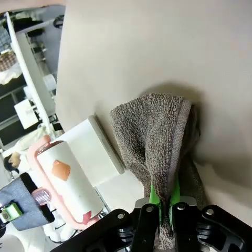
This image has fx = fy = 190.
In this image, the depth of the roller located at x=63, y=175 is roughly 215 mm.
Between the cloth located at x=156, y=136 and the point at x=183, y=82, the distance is 39 mm.
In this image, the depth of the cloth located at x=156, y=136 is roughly 118 mm.
